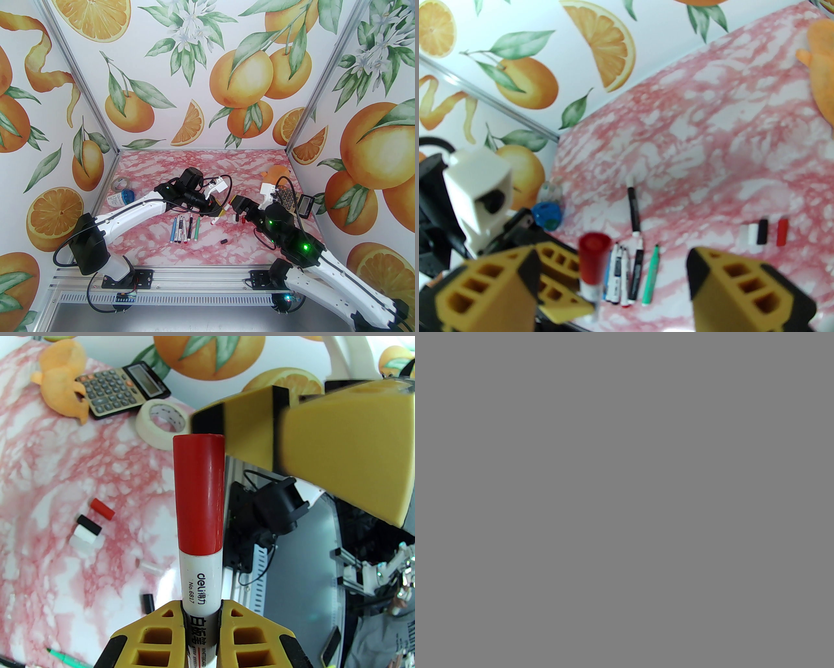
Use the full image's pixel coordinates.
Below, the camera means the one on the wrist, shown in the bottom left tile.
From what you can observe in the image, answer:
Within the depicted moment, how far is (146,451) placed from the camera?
39.4cm

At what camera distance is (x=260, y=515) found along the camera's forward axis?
1.233 feet

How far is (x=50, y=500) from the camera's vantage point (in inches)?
10.25

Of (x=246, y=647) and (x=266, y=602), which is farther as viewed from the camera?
(x=266, y=602)

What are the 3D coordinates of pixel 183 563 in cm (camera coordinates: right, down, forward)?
(-0.6, 2.0, 7.1)

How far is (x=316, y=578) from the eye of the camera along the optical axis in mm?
533

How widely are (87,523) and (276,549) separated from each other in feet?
1.313

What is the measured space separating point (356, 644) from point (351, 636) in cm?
6.0

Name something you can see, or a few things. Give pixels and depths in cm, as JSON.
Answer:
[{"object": "white pen", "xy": [199, 576], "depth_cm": 7.0}]

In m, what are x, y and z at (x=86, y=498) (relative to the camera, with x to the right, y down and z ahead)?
(-0.174, -0.006, 0.295)

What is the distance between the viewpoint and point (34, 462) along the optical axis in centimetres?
26.1

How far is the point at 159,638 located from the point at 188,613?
1.6cm

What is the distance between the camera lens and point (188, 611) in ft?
0.245

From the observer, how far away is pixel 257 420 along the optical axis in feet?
0.377

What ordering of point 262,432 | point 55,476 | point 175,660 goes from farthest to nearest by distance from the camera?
point 55,476
point 262,432
point 175,660

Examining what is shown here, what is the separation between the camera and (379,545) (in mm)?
2025

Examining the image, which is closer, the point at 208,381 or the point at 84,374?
the point at 84,374

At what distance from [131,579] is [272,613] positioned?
0.295 meters
